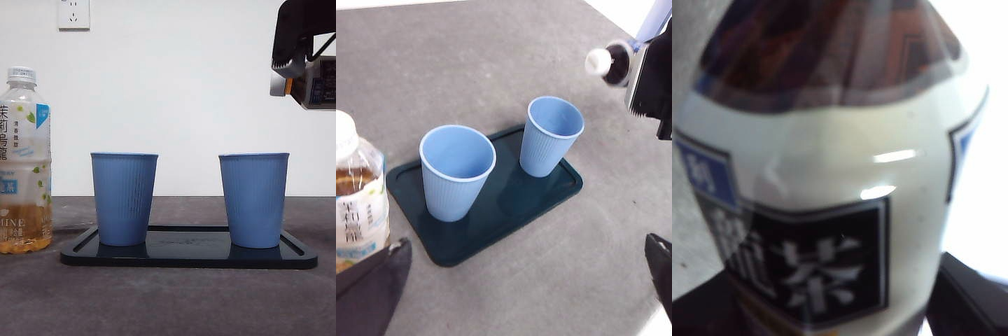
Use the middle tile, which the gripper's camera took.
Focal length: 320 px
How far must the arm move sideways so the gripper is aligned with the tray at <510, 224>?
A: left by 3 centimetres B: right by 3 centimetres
A: left by 3 centimetres
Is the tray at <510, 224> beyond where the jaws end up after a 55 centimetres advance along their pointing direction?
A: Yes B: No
B: No
